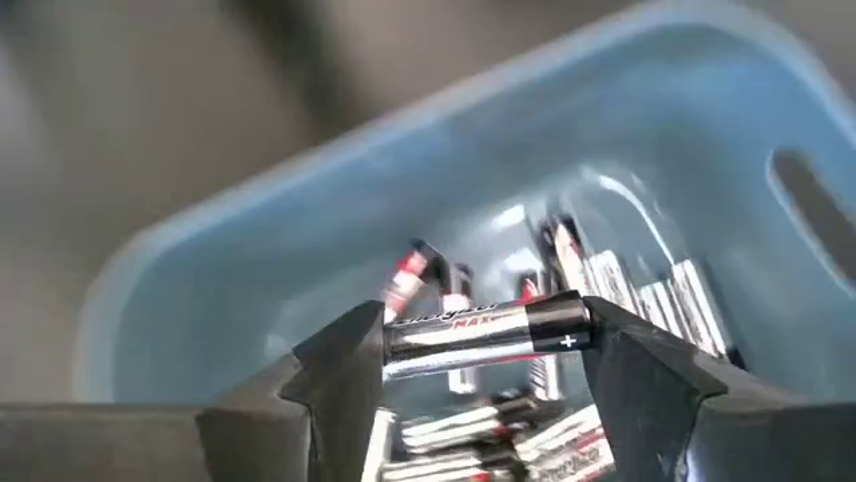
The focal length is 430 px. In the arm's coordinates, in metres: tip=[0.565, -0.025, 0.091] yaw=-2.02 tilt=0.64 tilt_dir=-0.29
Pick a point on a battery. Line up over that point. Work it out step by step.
Battery: pixel (483, 334)
Spot straight below the gripper: (471, 317)
Offset right in the image ≈ 0.002 m
Offset up in the image ≈ -0.005 m
Image right, in the arm's axes = (cos(yaw), sin(yaw)) = (cos(-2.02), sin(-2.02)) = (-0.434, -0.901)
Image up, in the arm's axes = (-sin(yaw), cos(yaw)) = (0.901, -0.434)
Move = offset right × image right + offset up × image up = 0.002 × (-0.434, -0.901) + (-0.005) × (0.901, -0.434) = (-0.005, 0.000) m
Goal = tip + move = (0.565, -0.025) + (-0.005, 0.000) = (0.560, -0.025) m
Length of the move = √((-0.005)² + 0.000²) = 0.005 m
Lined up before moving (within 0.02 m)? 0.005 < 0.02, so yes
